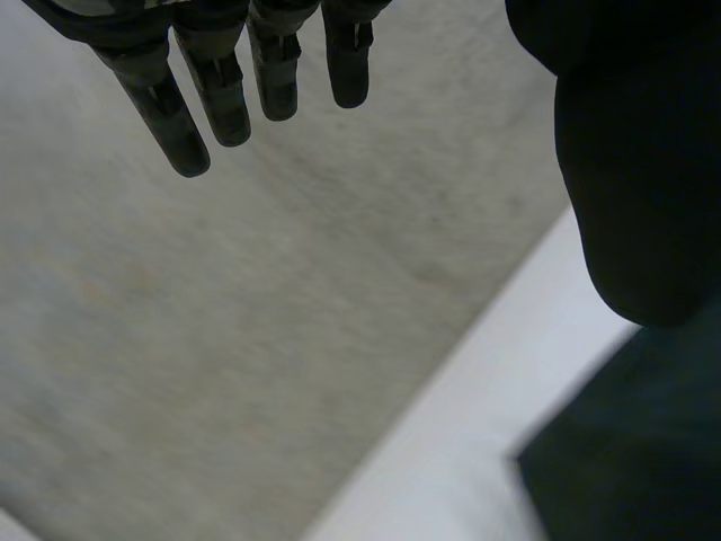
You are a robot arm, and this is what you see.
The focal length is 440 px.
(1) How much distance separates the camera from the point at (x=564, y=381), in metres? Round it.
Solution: 0.37 m
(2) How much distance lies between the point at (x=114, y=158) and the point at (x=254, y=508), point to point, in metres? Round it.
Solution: 0.53 m
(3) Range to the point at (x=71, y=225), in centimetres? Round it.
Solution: 60 cm
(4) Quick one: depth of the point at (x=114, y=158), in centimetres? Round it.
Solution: 62 cm
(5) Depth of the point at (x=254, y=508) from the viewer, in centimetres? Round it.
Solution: 60 cm
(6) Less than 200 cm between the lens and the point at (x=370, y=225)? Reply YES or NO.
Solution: YES
